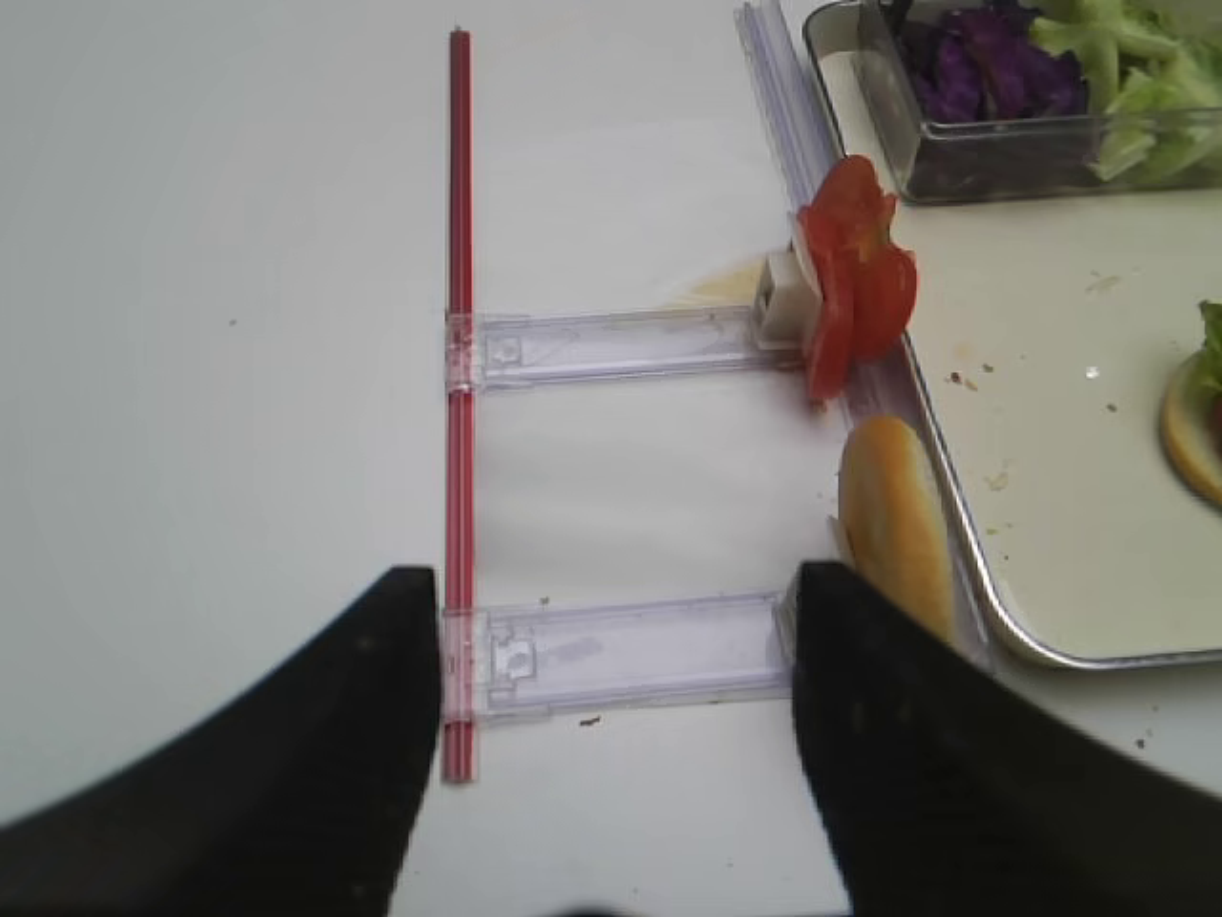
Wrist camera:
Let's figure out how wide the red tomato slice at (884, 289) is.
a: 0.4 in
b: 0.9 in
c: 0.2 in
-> b
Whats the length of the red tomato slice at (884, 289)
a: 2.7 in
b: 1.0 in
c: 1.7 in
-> c
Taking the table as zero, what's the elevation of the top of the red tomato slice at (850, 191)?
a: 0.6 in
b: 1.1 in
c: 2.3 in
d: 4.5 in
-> c
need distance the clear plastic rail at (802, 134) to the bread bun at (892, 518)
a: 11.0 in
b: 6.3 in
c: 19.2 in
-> a
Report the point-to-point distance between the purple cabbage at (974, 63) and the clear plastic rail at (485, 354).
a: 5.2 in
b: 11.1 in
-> b
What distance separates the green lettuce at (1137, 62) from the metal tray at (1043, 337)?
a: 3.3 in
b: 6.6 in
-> b
